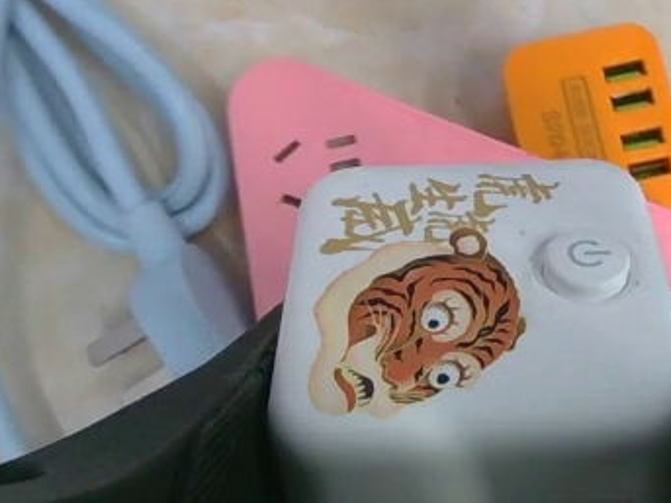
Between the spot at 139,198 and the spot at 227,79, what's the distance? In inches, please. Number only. 2.2
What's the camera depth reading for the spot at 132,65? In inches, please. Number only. 8.8
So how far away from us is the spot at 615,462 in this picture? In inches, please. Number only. 4.0
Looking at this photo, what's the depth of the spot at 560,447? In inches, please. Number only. 4.0
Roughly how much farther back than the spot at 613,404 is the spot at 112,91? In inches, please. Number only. 6.0
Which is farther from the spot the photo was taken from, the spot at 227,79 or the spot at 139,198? spot at 227,79
